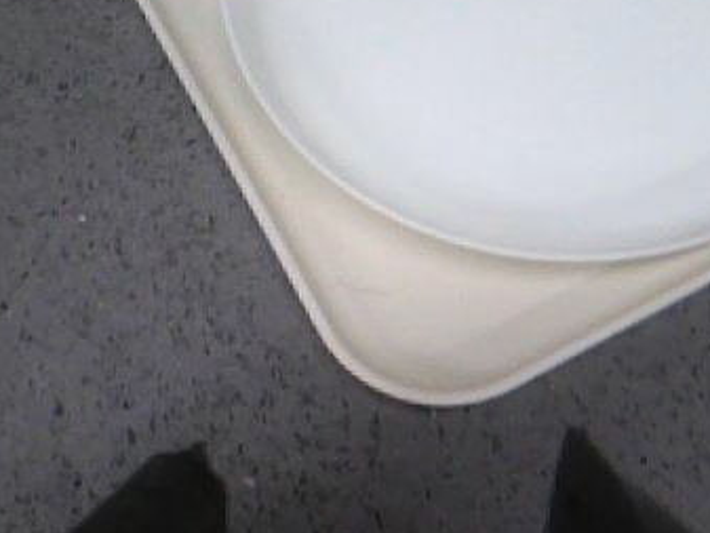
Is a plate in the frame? yes
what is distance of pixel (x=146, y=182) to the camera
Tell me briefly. Maybe 11.1 in.
